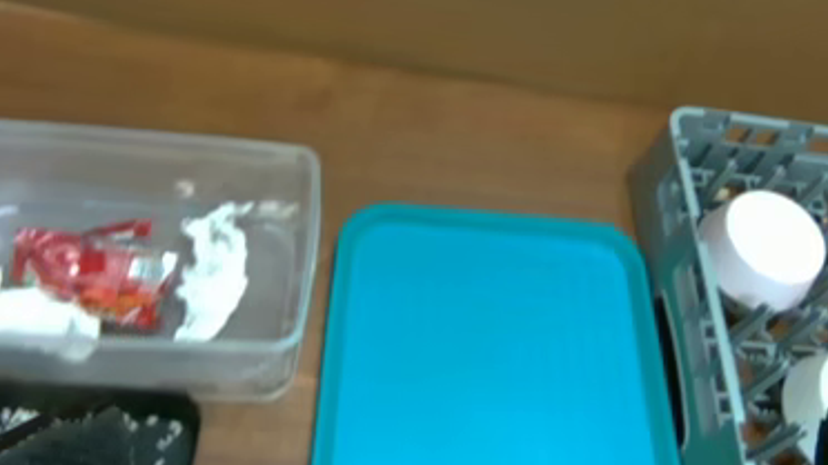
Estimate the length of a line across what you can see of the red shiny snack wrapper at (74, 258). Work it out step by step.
Real size ≈ 12.6 cm
Edges: (14, 243), (170, 282)
Size in pixels = √((170 − 14)² + (282 − 243)²) = 161 px
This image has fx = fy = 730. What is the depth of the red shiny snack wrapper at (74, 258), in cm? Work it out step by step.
Depth = focal length × real size / size in pixels = 730 × 12.6 / 161 = 57.1 cm
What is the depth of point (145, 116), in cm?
73.6
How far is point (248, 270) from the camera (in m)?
0.648
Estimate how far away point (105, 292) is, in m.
0.590
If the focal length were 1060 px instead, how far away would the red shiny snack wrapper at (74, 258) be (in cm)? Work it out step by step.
Depth = focal length × real size / size in pixels = 1060 × 12.6 / 161 = 83.0 cm
